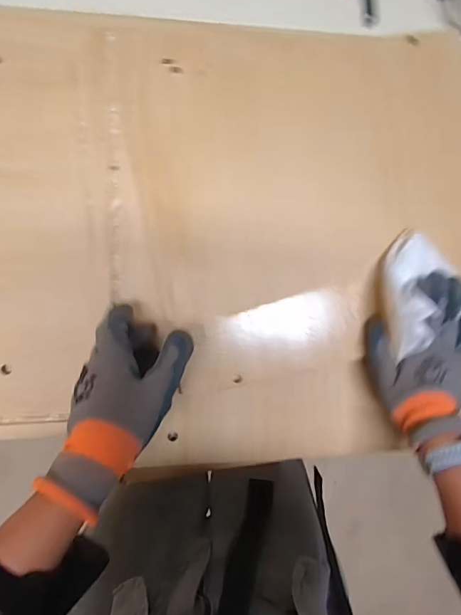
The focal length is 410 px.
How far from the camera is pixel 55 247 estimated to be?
0.469 m

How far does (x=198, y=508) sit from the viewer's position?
59.8 centimetres

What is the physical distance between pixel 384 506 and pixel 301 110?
1.212 meters

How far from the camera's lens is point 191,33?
425mm

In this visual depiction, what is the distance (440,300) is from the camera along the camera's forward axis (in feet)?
1.417

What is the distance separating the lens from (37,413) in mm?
496

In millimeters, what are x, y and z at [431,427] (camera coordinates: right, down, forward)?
(196, 117, 395)

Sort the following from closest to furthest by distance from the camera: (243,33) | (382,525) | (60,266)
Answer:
(243,33)
(60,266)
(382,525)

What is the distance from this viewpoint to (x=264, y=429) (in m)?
0.464

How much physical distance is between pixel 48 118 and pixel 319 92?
290mm

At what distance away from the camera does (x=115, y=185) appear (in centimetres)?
44.3

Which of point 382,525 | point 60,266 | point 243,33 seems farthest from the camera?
point 382,525

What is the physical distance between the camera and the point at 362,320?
448mm

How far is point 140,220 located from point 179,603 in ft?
1.211

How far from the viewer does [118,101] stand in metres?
0.443

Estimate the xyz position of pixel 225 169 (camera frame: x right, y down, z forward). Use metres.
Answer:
(-0.005, -0.144, 0.432)

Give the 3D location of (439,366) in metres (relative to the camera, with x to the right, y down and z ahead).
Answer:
(0.216, 0.061, 0.418)

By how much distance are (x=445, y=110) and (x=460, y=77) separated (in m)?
0.043

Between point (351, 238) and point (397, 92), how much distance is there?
0.546ft

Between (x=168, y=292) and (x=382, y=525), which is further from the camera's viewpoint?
(x=382, y=525)

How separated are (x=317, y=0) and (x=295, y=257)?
0.331 metres

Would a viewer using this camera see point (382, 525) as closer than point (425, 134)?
No
